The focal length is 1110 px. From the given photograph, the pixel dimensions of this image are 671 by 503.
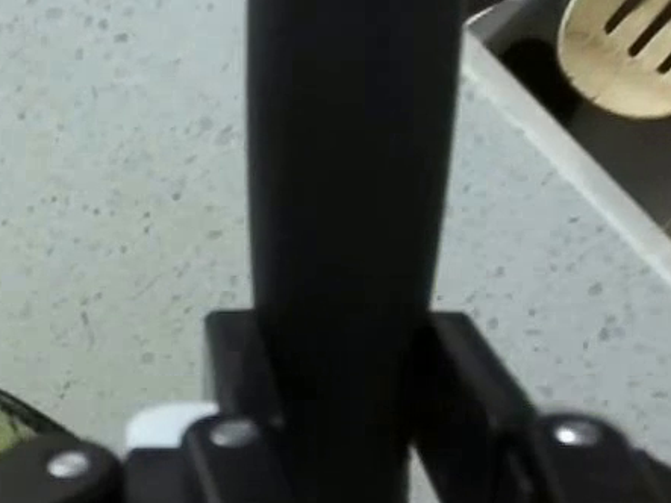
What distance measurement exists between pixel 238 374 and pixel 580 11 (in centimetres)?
31.4

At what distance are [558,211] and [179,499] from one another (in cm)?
25.7

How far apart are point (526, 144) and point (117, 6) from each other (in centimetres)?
14.4

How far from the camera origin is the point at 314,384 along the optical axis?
0.528 ft

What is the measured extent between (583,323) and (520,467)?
0.236m

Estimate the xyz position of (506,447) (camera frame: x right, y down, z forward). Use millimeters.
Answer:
(20, 24, 140)

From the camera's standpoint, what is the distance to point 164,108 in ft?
1.268

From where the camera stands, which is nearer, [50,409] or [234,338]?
[234,338]

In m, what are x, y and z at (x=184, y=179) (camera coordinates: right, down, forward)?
(-0.054, -0.026, 0.393)

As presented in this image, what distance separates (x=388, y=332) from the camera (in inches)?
6.32

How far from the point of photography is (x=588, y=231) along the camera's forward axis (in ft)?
1.175

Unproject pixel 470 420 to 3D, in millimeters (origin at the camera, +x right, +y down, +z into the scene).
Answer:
(17, 22, 152)

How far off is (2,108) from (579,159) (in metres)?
0.204

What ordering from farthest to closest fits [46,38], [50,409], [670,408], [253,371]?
[50,409] → [46,38] → [670,408] → [253,371]

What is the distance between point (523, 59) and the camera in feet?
1.469

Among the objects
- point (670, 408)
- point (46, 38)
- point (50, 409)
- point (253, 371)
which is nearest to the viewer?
point (253, 371)

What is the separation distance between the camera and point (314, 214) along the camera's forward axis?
155 millimetres

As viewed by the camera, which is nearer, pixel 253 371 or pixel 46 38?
pixel 253 371

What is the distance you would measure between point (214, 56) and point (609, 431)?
26.5 cm

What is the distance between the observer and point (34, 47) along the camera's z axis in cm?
39.5

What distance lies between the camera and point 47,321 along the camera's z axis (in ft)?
1.407

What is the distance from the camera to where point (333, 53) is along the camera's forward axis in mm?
149

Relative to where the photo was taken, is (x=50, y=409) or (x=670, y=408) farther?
(x=50, y=409)
